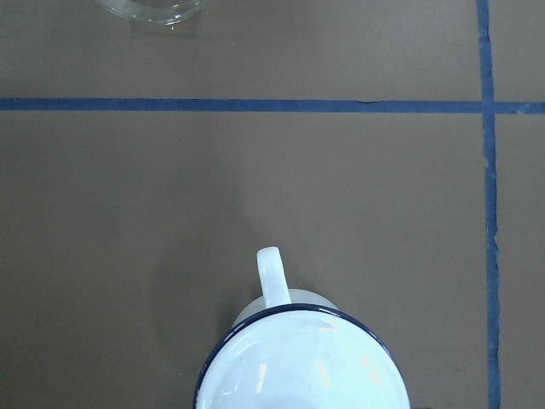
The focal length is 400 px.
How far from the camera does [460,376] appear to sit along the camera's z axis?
30.0 centimetres

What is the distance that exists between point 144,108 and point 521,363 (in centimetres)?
35.0

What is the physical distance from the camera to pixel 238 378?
19.8cm

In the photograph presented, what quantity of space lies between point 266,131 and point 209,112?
0.153 feet

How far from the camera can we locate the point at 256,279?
0.30 meters

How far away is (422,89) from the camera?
1.015 ft

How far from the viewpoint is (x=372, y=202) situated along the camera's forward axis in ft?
1.00

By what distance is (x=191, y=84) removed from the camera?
0.31 metres

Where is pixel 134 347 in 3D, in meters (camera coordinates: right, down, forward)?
(-0.105, 0.107, 0.301)

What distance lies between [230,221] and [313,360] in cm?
13.8

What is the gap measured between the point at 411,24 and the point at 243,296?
251mm

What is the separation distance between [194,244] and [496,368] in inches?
9.79

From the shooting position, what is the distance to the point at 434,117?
30.8 centimetres

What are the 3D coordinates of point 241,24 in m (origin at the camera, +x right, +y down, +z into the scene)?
(-0.025, -0.144, 0.312)

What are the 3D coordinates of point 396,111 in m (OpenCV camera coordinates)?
(0.097, -0.074, 0.309)

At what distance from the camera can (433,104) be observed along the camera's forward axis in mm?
309

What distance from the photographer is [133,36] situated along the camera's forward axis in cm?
31.2

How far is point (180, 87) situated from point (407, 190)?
19.4cm
